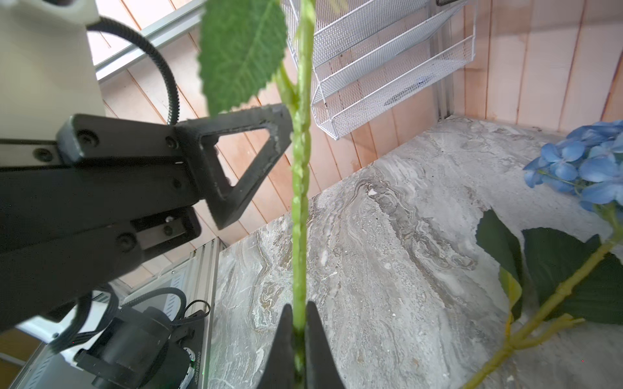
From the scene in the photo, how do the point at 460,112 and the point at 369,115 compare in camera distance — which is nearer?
the point at 369,115

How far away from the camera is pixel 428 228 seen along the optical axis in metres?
0.358

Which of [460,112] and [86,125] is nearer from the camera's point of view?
[86,125]

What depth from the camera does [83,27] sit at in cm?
10.5

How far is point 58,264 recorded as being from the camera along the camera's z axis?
7.3 centimetres

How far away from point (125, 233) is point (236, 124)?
0.222 feet

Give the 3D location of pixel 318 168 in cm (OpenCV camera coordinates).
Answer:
(6.2, -6.1, 61.7)

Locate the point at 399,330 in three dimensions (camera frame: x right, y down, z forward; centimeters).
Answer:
(13.1, 16.5, 27.2)

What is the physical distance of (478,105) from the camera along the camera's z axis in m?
0.532

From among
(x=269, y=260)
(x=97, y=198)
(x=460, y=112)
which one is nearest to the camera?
(x=97, y=198)

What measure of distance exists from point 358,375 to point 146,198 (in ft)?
0.955

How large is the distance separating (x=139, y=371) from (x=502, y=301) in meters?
0.433

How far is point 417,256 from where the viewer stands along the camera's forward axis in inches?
13.08

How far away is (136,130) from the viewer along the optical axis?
0.111 meters

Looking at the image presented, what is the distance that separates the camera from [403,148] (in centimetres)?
55.7

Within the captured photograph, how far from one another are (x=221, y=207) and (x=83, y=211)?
0.057 m

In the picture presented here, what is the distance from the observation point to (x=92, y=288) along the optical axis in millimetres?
78

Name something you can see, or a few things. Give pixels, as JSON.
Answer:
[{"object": "blue hydrangea", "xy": [580, 161]}]
